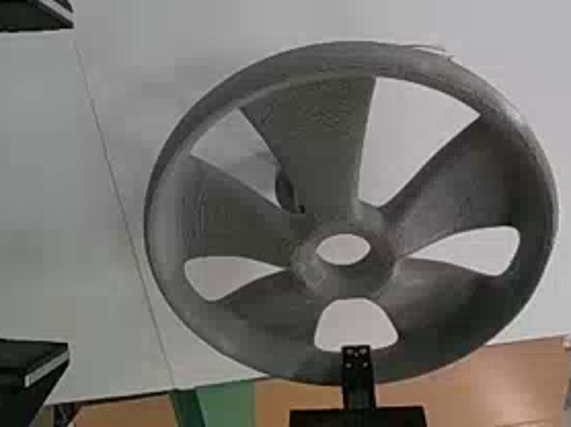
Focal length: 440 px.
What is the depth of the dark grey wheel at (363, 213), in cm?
28.7
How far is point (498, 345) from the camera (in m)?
1.31
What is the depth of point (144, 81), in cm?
41.2
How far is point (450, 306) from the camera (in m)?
0.36
